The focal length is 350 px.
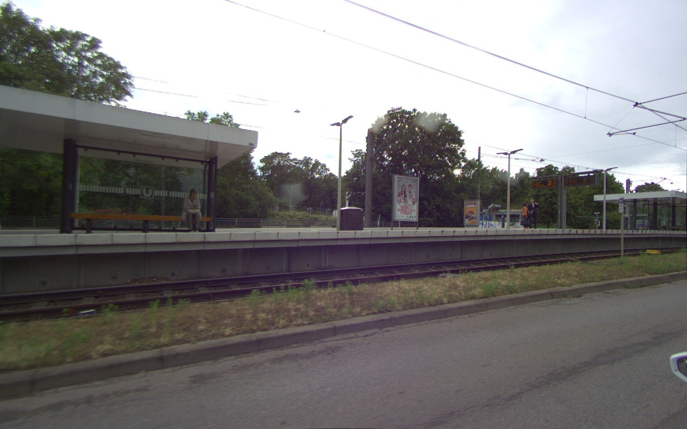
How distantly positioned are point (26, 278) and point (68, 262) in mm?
712

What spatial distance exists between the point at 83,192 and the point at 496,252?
14.7 metres

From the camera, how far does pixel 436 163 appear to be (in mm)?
42274

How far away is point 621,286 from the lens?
844 centimetres

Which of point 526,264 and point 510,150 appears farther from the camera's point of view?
point 510,150

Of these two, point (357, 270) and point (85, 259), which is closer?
point (85, 259)

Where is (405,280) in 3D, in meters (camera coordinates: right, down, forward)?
(1.19, 1.22, 7.03)

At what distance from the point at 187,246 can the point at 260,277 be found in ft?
5.85

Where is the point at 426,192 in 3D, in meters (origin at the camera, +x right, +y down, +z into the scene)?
(9.54, -2.84, 41.76)

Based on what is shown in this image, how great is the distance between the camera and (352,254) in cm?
1123

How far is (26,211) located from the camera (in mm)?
24942

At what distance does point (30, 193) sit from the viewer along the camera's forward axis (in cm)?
2457

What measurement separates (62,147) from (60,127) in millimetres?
2630

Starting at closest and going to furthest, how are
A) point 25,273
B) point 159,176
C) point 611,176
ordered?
point 25,273, point 159,176, point 611,176

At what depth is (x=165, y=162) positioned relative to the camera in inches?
490

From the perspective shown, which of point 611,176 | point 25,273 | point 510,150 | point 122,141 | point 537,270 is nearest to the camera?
point 25,273

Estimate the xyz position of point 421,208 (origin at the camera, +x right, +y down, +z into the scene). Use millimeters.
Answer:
(8993, -1014, 42172)

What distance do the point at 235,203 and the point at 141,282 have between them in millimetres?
43770

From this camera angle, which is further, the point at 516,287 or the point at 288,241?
the point at 288,241

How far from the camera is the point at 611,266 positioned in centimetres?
973

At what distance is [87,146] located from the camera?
9358 mm

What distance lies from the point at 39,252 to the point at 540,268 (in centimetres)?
1048

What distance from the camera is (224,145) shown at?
9.50m
